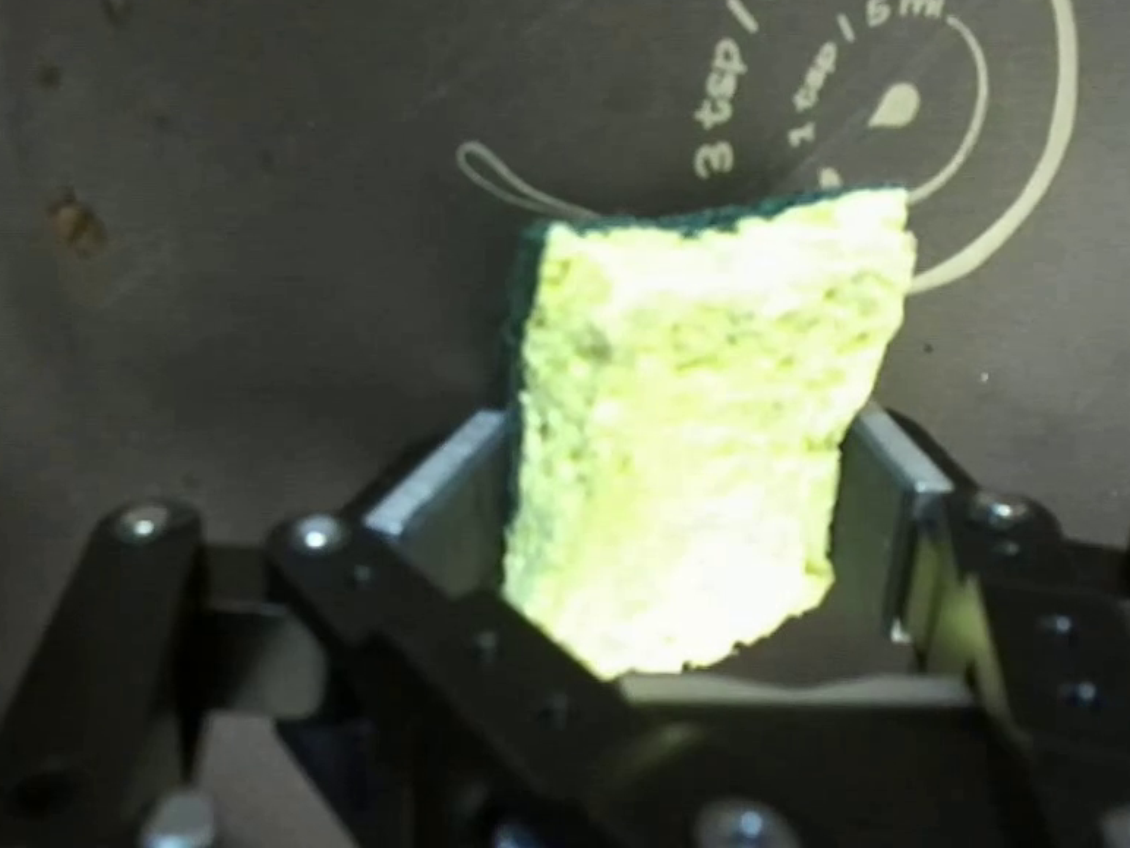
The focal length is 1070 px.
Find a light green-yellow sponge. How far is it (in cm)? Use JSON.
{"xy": [704, 333], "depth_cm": 13.4}
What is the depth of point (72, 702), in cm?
9.4
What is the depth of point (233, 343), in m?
0.146
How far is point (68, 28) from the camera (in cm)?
12.7
